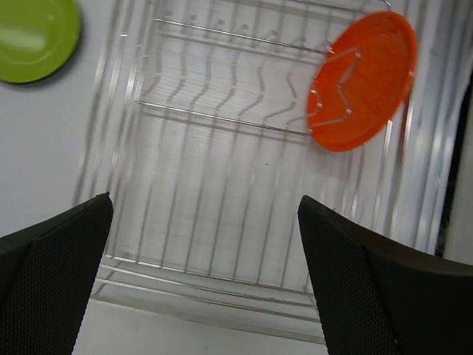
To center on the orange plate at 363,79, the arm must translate right.
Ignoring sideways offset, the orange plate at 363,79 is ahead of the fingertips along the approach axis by 19.8 cm.
